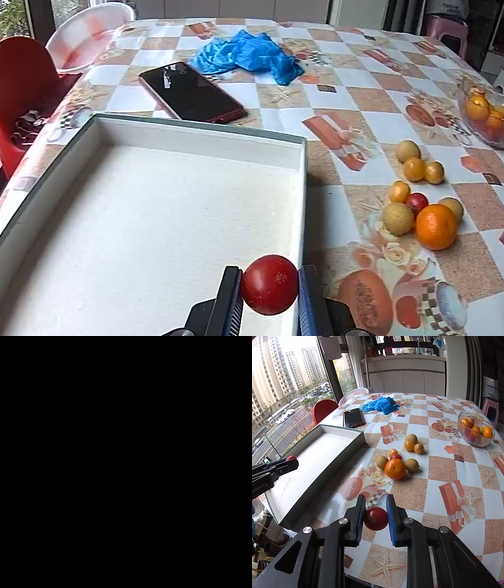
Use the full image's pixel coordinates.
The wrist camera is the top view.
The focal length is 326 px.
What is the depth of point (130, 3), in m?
1.250
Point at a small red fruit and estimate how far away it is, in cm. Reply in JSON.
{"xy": [270, 285], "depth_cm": 11.0}
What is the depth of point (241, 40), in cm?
45.2
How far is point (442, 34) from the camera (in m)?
1.511
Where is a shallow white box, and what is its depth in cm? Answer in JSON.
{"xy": [120, 232], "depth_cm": 22.8}
